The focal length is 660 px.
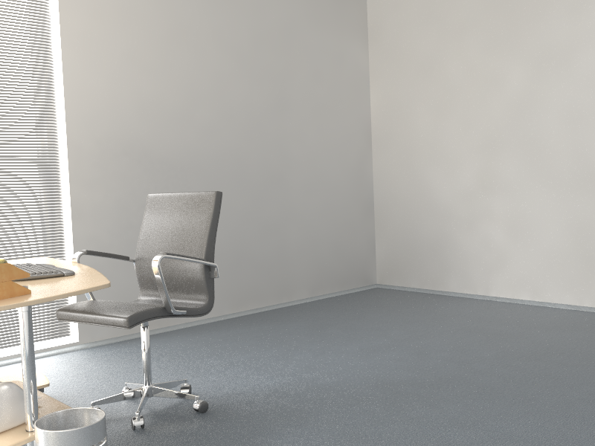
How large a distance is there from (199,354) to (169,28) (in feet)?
7.99

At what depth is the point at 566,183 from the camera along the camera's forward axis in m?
5.09

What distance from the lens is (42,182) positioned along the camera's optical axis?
442 cm

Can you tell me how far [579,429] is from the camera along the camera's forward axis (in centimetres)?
272

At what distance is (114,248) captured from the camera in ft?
15.4

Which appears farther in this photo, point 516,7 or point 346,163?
point 346,163

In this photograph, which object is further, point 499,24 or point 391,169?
point 391,169

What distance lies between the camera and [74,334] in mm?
4573

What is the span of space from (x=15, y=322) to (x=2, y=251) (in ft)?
1.54

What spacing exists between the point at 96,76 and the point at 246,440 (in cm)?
289

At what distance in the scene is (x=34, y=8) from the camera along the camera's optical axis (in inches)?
172

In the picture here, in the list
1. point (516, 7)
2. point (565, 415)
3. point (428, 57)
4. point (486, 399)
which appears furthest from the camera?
point (428, 57)

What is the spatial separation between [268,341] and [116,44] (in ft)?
7.67

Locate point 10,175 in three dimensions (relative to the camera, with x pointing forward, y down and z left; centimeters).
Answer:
(427, -30, 184)

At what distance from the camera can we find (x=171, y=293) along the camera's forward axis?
11.0 feet

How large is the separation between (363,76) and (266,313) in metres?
2.54

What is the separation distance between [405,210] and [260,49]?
6.67 feet

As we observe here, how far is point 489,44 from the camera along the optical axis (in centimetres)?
550

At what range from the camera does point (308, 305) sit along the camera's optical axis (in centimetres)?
575

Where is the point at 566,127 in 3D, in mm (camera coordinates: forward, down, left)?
(5063, -739, -2080)

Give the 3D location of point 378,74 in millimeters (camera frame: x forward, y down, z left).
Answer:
(6409, -1446, -787)

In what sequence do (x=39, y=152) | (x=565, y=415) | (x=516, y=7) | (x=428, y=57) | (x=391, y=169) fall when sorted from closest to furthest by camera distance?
1. (x=565, y=415)
2. (x=39, y=152)
3. (x=516, y=7)
4. (x=428, y=57)
5. (x=391, y=169)

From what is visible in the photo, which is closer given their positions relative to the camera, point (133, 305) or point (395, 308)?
point (133, 305)
